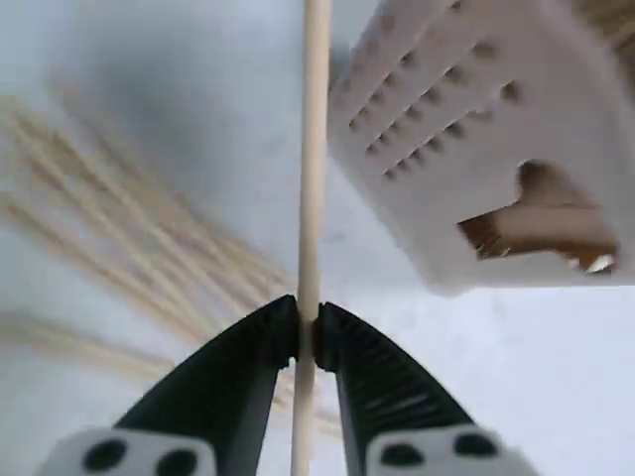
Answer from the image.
How far is the surface at [87, 422] from where the picture was taken? Measure in millimetres. 214 millimetres
how far away is the surface at [263, 55] from the camera in this shot
Measure in millimetres. 253 millimetres
Which of the two, the surface at [495, 320] or the surface at [441, 255], is further from the camera? the surface at [495, 320]
